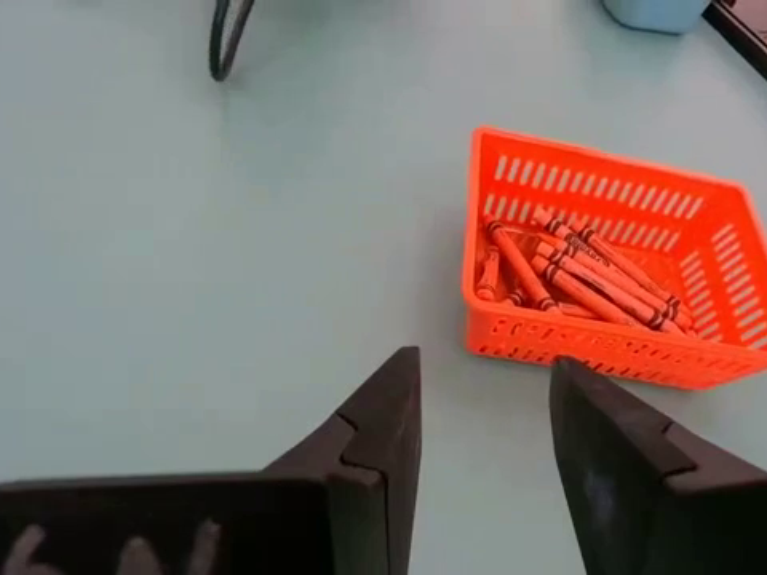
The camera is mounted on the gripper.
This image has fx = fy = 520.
In image coordinates, is the orange basket at 670,214 located right or left of the orange-red crayon at 536,289?
1. left
2. right
Answer: 2
Getting the orange crayon at 489,277 to the orange basket at 670,214 means moving it which way on screen, right or left?
1. left
2. right
Answer: 2
